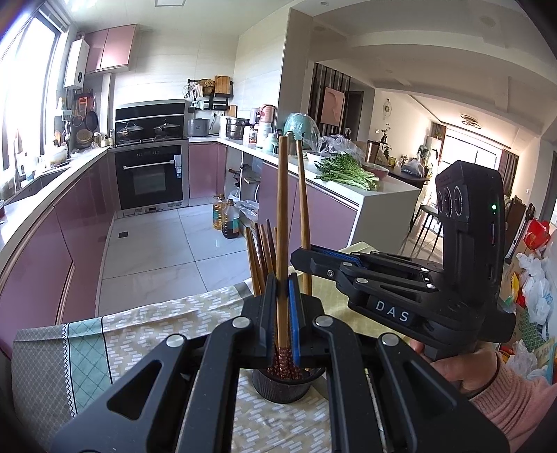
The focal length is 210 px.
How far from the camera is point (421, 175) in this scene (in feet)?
6.798

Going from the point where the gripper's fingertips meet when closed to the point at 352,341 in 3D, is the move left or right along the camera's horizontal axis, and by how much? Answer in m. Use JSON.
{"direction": "right", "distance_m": 0.026}

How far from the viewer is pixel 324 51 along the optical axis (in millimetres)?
2407

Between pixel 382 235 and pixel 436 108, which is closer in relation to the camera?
pixel 382 235

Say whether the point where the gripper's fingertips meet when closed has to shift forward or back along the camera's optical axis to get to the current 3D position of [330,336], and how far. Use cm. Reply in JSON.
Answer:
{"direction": "back", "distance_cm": 5.9}

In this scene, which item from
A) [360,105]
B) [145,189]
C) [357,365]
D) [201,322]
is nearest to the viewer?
[357,365]

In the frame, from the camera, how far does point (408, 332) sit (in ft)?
0.286

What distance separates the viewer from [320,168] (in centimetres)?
101.4

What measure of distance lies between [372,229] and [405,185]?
1.485 ft

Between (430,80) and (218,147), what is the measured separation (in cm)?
370.4

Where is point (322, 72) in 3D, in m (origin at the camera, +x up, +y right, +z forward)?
(2.714, 0.746, 3.053)

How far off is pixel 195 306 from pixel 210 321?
0.048 metres

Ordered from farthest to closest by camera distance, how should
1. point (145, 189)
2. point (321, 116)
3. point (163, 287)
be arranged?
point (321, 116) > point (145, 189) > point (163, 287)

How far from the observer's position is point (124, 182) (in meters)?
1.785

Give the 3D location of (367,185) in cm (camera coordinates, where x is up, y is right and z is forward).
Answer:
(17.2, 37.2, 85.2)

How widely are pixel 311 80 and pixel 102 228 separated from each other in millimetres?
3634

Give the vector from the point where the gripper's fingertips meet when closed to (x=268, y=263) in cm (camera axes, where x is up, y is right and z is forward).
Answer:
(-0.6, -1.3, 10.0)

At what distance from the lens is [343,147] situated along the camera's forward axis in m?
1.175

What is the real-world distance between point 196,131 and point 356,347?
251.6 centimetres

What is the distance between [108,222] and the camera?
1616 millimetres

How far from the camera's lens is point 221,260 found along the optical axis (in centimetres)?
162.9

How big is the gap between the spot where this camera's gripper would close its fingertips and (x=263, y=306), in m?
0.040

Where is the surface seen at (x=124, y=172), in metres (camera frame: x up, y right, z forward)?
(0.552, -1.618, 1.747)

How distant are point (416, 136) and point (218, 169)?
19.475ft

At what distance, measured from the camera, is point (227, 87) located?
92.80 inches

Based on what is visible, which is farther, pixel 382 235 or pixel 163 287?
pixel 163 287
